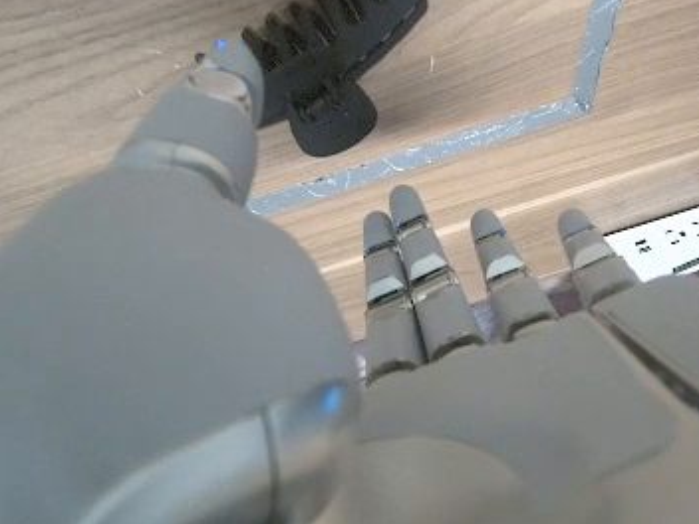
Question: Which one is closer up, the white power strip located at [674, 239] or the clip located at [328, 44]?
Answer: clip

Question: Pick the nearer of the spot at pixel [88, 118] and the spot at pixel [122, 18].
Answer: spot at pixel [122, 18]

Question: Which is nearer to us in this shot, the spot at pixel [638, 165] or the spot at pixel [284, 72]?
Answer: spot at pixel [284, 72]

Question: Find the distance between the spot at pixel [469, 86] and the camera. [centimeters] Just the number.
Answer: 25

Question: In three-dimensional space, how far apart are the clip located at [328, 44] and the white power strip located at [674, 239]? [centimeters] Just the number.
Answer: 42

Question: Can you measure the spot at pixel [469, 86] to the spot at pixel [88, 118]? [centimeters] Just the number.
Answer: 19

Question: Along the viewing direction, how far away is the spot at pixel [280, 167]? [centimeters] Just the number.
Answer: 28

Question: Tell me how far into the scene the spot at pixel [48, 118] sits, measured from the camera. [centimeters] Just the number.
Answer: 23

